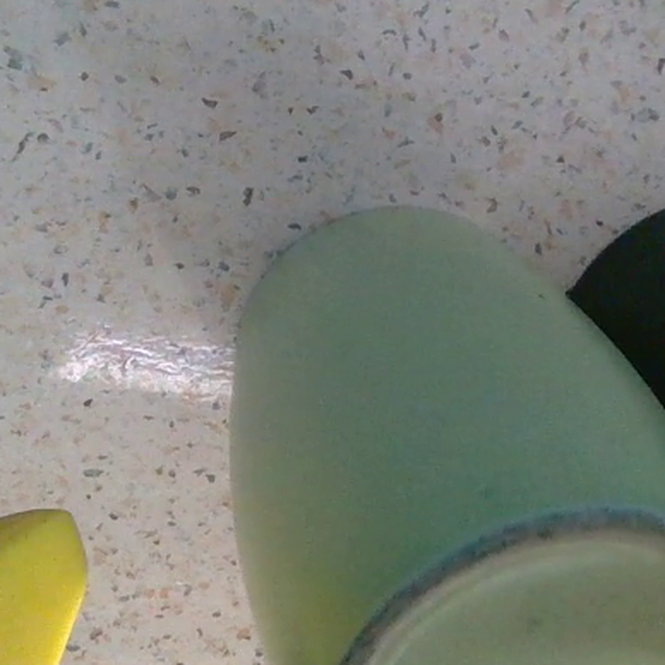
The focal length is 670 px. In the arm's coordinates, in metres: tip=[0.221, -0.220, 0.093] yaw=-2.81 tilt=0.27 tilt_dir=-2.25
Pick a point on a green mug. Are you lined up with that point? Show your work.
Green mug: pixel (419, 410)
Where the gripper would land: (410, 550)
Gap right in the image ≈ 0.001 m
Gap up in the image ≈ 0.022 m
Image right, in the arm's axes = (cos(yaw), sin(yaw)) = (cos(-2.81), sin(-2.81)) = (-0.946, -0.326)
Image up, in the arm's axes = (-sin(yaw), cos(yaw)) = (0.326, -0.946)
Move = gap right * image right + gap up * image up = 0.001 * (-0.946, -0.326) + 0.022 * (0.326, -0.946) = (0.006, -0.021) m
Goal = tip + move = (0.221, -0.220) + (0.006, -0.021) = (0.227, -0.241) m
Distance to move = sqrt(0.006^2 + (-0.021)^2) = 0.022 m
Lined up (within 0.02 m)? 0.022 >= 0.02, so no
